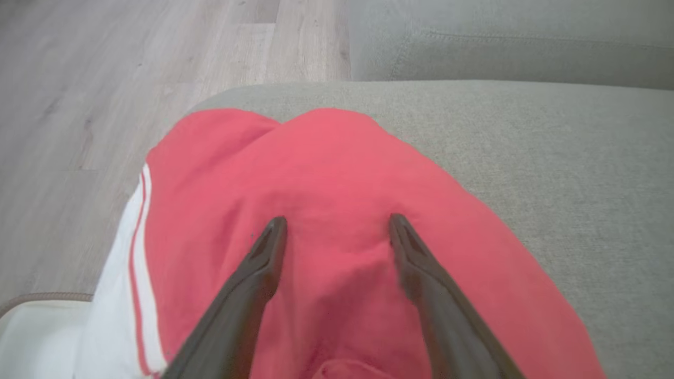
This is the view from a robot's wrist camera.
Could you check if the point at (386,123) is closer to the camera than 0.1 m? No.
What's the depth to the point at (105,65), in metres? 0.82 m from the camera.
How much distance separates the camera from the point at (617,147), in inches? It's roughly 8 in from the lens.
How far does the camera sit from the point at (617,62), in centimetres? Estimated at 35 cm.
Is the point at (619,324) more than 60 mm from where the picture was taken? Yes.
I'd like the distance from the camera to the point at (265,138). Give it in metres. 0.15 m or so.
